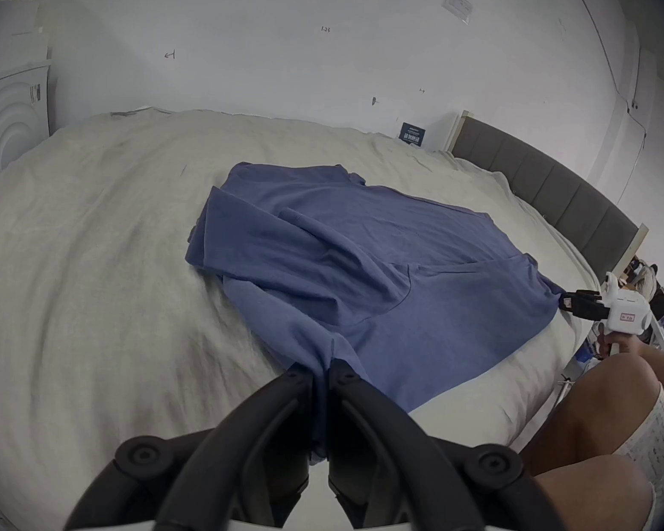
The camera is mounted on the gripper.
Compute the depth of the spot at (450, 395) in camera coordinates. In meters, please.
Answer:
0.183
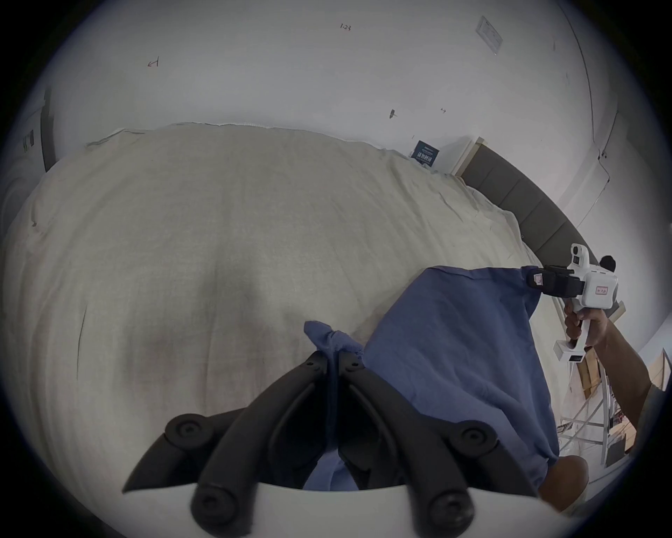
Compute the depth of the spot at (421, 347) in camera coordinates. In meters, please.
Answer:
0.184
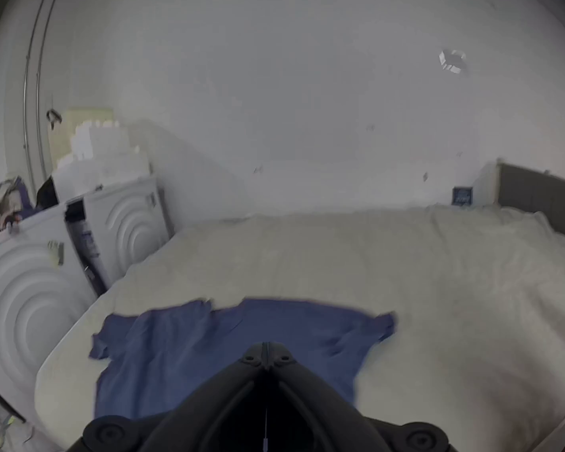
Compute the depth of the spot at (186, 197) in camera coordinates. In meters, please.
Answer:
1.308
